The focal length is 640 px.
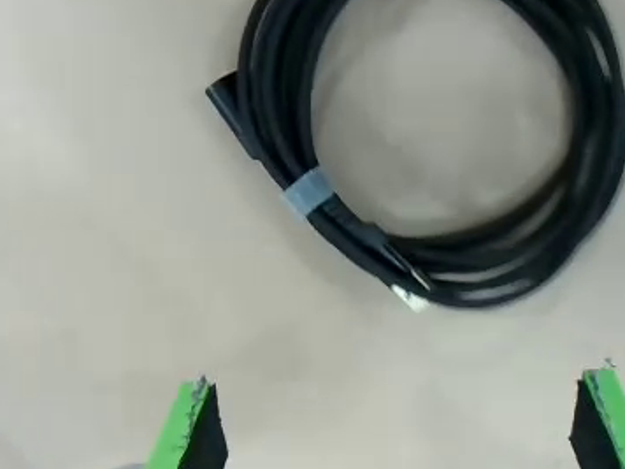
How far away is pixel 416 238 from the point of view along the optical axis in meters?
0.227

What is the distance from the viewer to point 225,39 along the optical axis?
226mm

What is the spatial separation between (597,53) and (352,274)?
0.395 ft

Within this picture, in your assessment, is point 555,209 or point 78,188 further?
point 78,188

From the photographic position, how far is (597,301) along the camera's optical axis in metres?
0.229

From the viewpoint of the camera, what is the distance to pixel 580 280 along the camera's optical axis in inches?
8.98

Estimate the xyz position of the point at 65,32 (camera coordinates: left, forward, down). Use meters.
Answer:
(0.100, 0.232, -0.078)

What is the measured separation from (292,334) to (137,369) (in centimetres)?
6.8

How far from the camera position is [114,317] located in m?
0.251

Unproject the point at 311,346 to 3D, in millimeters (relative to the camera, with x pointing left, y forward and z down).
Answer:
(1, 244, 43)

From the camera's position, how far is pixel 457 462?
24.8 cm

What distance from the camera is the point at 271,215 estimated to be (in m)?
0.236

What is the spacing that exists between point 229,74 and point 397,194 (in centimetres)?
7.5

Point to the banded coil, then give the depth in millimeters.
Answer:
(306, 197), 213 millimeters

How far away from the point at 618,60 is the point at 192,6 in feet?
0.516

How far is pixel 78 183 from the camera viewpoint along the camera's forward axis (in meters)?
0.243

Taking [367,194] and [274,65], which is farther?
[367,194]

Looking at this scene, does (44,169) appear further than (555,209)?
Yes
